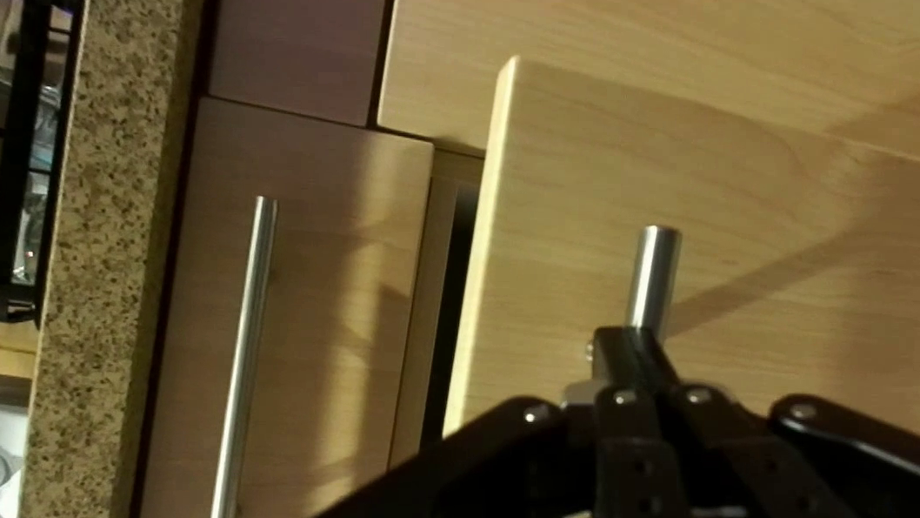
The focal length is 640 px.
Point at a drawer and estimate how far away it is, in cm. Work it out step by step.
Position in the image: (341, 174)
Endpoints: (162, 355), (397, 390)
Span in pixels = √((397 - 162)² + (390 - 355)²) = 238 px
True span ≈ 12.1 cm
Depth = focal length × true span / span in pixels = 640 × 12.1 / 238 = 32.5 cm
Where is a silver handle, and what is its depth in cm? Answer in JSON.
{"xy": [225, 492], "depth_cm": 31.0}
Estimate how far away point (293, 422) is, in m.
0.346
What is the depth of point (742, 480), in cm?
9.6
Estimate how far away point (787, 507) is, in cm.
8.9
